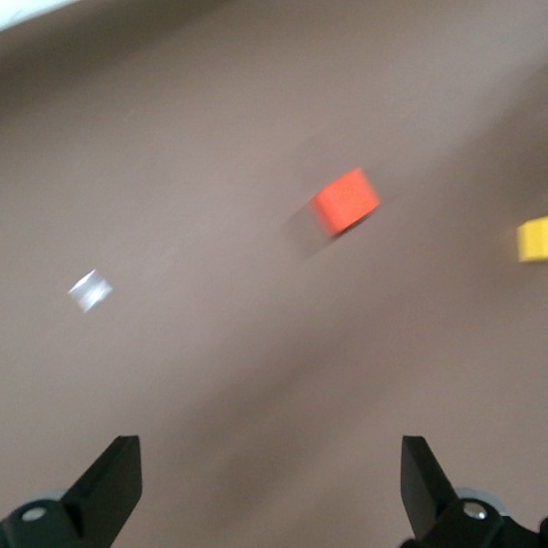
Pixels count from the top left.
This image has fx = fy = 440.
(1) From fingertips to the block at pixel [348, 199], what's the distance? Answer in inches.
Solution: 14 inches
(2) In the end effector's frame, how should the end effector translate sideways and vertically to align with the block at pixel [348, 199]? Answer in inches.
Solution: 2 inches right; 5 inches up
